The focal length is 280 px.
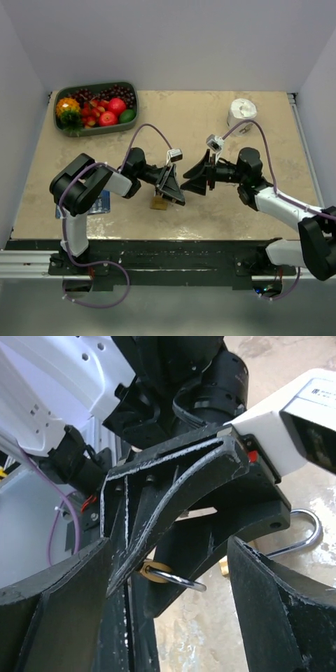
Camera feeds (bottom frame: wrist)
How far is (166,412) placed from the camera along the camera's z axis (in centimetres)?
24.5

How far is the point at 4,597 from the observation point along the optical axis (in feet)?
0.214

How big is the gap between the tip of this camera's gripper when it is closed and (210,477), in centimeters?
4.1

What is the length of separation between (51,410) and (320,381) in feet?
2.367

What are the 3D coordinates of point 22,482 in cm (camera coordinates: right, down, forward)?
(-42.6, -6.5, 80.8)

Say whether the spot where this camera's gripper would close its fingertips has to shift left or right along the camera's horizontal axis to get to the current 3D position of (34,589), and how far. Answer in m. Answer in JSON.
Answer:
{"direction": "left", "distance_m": 0.037}

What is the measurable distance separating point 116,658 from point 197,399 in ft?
1.019

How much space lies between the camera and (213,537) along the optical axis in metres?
0.195

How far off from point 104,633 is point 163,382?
319mm

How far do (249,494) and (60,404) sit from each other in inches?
26.56

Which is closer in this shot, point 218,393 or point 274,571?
point 274,571

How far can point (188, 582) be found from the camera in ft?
0.611

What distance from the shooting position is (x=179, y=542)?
212 mm

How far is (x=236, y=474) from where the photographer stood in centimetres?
14.5

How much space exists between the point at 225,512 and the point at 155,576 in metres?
0.068

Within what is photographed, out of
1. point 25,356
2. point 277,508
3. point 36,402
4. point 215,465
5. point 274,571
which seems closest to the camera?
point 274,571

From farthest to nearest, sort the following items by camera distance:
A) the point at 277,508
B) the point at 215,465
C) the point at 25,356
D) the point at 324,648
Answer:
the point at 25,356 > the point at 277,508 > the point at 215,465 > the point at 324,648

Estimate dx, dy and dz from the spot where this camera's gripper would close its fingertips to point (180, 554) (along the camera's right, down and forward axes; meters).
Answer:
(0.010, 0.017, 0.055)

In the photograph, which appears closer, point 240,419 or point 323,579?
point 240,419

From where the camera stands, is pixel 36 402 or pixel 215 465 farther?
pixel 36 402

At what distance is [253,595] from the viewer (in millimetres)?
98

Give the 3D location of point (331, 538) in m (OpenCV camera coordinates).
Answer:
(0.164, 0.035, 0.272)

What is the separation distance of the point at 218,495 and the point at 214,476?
48mm

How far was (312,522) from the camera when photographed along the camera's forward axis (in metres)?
0.291

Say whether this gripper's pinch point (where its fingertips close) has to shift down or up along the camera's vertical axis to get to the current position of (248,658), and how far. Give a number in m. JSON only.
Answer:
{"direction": "down", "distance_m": 0.039}

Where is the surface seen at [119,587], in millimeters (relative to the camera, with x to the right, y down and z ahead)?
(-29, 50, 165)

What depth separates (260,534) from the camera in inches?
7.53
